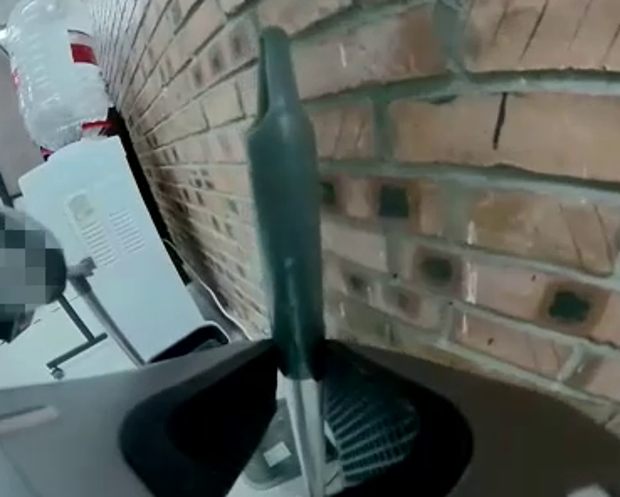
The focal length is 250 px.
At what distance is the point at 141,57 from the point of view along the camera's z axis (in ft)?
1.506

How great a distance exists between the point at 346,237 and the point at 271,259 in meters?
0.182

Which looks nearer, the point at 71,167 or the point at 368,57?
the point at 368,57

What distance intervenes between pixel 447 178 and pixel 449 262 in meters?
0.072

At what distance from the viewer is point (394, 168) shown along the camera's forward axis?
0.621ft

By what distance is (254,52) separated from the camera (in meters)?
0.221

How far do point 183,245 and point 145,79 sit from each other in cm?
74.0

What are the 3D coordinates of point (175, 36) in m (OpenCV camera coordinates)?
(-0.227, -0.353, 0.307)

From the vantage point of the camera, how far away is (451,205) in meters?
0.171

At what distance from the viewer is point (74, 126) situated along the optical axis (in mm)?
456

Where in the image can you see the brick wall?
[567, 130]

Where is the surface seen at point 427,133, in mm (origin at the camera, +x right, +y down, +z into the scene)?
(82, -78, 156)

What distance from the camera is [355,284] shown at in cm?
30.4

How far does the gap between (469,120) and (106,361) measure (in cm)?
148.3

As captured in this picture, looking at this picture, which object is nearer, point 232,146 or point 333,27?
point 333,27

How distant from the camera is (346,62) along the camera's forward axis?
0.541 feet

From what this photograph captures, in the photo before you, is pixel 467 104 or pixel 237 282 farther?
pixel 237 282

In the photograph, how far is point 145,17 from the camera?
35.0 cm

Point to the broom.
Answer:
[283,198]
